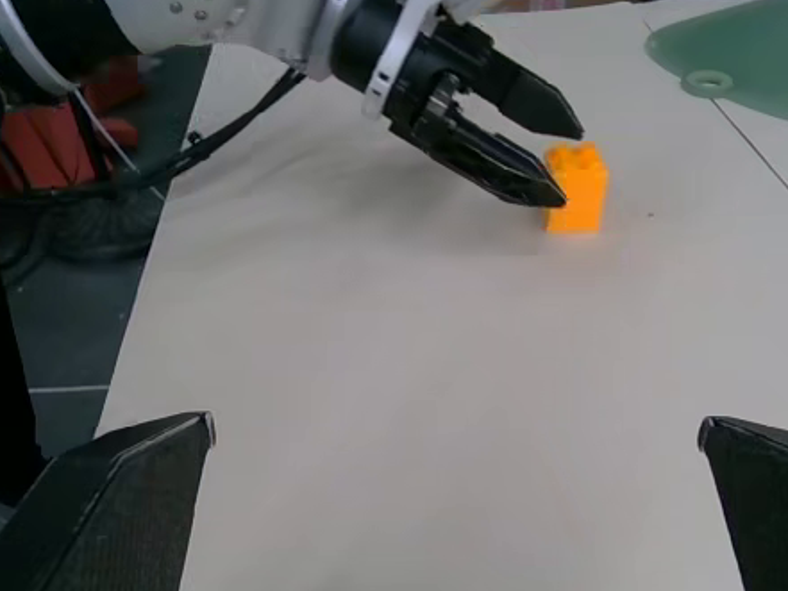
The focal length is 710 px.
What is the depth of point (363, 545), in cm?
26.5
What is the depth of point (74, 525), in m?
0.064
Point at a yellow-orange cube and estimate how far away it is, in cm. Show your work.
Position in the image: (576, 166)
Edge pixels: (575, 145), (577, 230)
Apparent size = sqrt((577 - 575)**2 + (230 - 145)**2) = 85 px
True size ~ 4.6 cm
Distance = focal length * true size / apparent size = 710 * 4.6 / 85 = 38.4 cm
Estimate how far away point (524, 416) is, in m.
0.305
